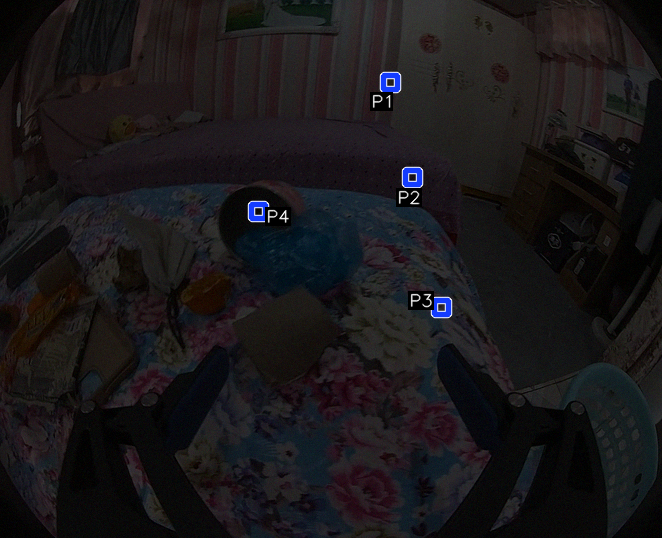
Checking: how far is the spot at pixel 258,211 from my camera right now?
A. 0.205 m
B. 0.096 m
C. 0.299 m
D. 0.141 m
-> A.
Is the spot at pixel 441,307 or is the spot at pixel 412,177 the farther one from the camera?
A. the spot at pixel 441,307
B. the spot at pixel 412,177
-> B.
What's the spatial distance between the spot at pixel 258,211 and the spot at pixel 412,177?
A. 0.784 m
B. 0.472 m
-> A.
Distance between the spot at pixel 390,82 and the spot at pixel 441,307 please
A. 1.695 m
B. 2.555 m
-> B.
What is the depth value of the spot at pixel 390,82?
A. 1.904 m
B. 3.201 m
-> A.
